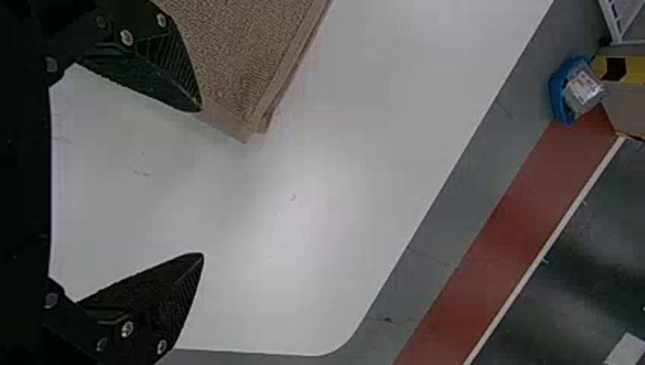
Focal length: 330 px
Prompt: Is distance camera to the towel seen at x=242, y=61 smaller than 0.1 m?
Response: No

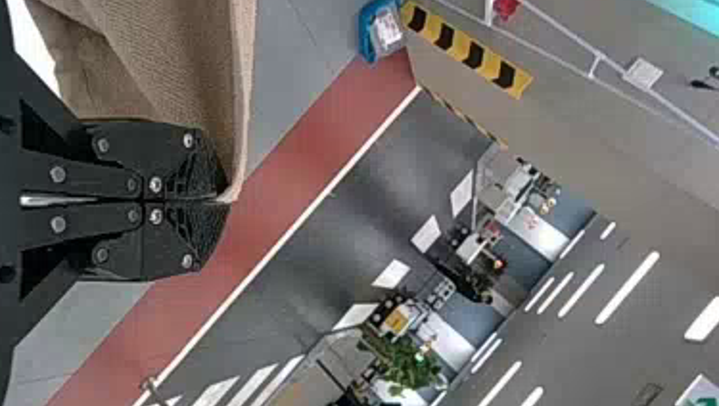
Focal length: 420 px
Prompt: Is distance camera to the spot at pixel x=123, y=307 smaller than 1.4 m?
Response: No

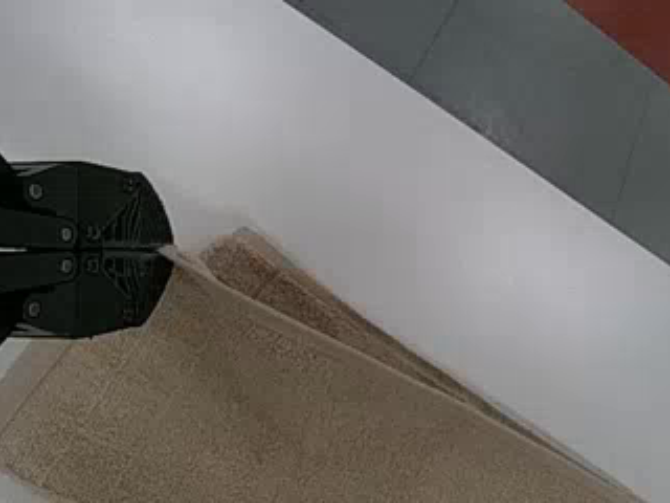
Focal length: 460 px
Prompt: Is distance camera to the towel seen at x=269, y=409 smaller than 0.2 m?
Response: No

